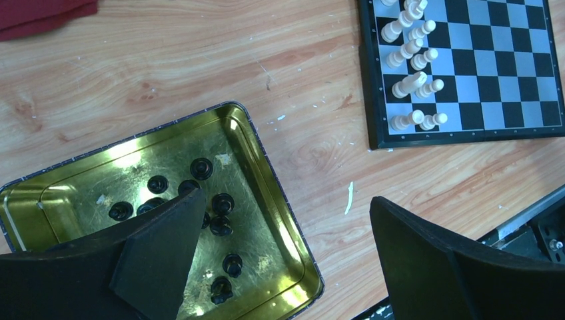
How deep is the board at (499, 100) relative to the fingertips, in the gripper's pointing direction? approx. 7.8 in
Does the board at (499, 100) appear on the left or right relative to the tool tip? right
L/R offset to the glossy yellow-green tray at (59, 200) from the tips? 7.1 in left
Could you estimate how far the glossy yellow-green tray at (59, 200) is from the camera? approx. 8.8 in
